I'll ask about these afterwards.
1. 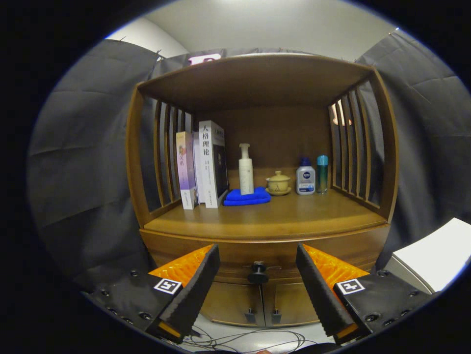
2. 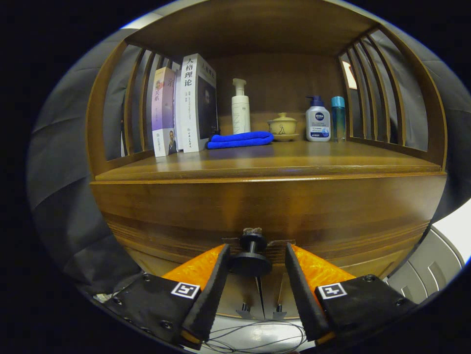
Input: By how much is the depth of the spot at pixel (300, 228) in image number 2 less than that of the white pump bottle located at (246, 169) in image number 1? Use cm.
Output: 35.4 centimeters
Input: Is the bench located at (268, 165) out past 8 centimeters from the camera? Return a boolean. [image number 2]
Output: true
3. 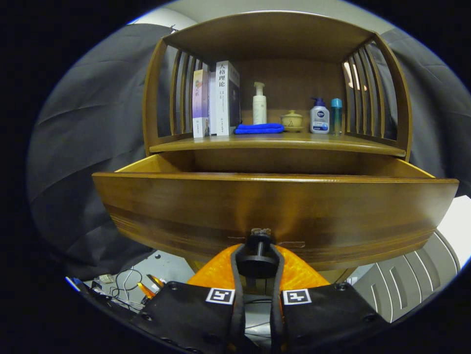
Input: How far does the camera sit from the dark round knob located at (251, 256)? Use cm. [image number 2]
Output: 11.6 centimeters
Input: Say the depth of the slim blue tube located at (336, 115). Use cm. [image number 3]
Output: 40.0 centimeters
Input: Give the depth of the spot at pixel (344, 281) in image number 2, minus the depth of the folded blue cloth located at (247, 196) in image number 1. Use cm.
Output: -38.8 centimeters
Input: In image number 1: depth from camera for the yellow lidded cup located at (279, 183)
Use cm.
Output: 48.2 centimeters
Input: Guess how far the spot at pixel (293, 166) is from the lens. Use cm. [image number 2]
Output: 13.1 centimeters
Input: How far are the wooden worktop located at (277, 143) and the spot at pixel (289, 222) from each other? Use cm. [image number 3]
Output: 15.9 centimeters
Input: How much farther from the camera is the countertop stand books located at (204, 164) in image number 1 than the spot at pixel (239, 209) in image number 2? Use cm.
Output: 27.9 centimeters
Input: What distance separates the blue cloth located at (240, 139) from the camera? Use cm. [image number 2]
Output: 31.5 centimeters
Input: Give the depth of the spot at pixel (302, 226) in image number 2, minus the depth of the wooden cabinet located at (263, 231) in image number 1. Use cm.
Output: -13.4 centimeters
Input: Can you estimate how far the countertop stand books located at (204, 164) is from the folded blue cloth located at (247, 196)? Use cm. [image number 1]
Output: 15.3 centimeters
